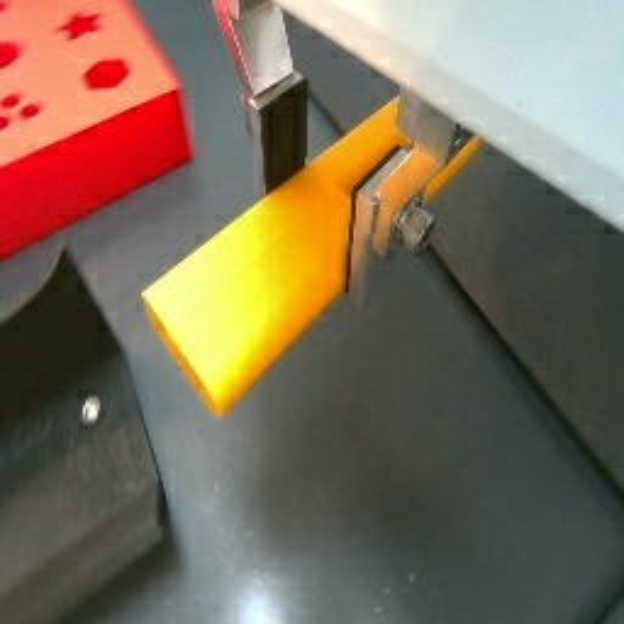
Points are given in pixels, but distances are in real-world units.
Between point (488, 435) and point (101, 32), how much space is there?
1.222 feet

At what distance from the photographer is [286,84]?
0.137 meters

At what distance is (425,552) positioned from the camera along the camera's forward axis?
189 mm

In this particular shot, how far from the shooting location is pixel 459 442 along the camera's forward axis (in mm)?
214

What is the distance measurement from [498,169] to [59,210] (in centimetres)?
30.7

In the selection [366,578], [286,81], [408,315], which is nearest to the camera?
[286,81]

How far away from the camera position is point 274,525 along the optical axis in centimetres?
19.5

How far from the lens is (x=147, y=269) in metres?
0.269

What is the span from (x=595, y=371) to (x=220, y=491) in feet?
0.682

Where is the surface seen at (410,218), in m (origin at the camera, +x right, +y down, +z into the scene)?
(0.033, -0.022, 0.118)

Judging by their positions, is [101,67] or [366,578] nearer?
[366,578]

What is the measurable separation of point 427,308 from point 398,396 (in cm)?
5.5

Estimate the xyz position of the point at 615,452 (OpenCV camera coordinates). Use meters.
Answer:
(0.162, 0.055, 0.197)

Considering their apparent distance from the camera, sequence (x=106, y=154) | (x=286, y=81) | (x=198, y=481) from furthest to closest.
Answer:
(x=106, y=154)
(x=198, y=481)
(x=286, y=81)

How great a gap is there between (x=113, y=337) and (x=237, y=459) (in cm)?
9.3

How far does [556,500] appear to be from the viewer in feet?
0.655

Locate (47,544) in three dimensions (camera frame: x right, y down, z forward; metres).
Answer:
(-0.126, 0.085, 0.184)

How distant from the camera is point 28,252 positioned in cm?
27.6

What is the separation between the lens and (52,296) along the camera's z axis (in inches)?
7.31

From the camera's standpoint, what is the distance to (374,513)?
19.8cm

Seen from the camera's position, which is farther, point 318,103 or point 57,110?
point 318,103

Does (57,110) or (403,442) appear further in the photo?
(57,110)

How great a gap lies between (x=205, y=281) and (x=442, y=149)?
81 millimetres
